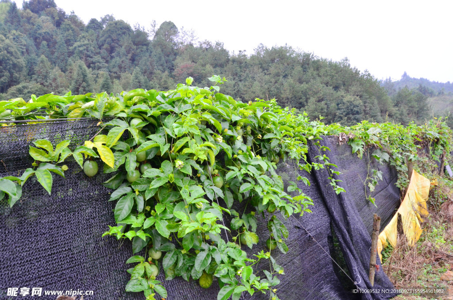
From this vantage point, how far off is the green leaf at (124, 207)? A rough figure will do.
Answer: Approximately 1.3 m
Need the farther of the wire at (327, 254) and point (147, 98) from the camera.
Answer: The wire at (327, 254)
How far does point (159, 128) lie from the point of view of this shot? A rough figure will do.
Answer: Approximately 1.4 m
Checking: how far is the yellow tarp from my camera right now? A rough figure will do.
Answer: Approximately 3.1 m
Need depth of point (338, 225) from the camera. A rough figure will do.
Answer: Approximately 2.2 m
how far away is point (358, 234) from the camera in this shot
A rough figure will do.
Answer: Approximately 2.3 m
